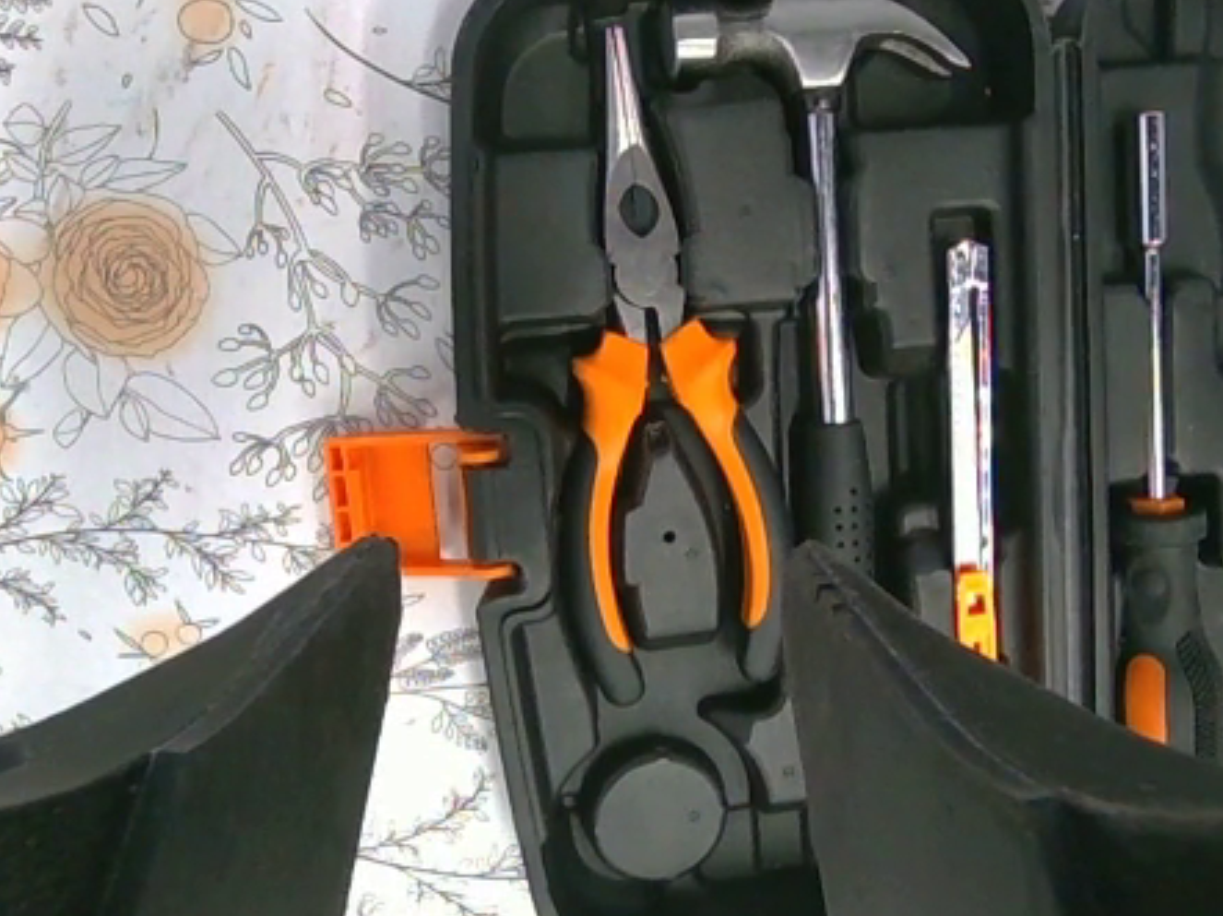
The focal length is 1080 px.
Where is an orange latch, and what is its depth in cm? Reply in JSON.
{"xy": [413, 505], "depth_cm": 26.9}
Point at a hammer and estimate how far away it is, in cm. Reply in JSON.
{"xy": [831, 222], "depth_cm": 25.9}
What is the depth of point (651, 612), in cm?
27.0
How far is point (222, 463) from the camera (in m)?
0.271
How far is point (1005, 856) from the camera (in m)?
0.070
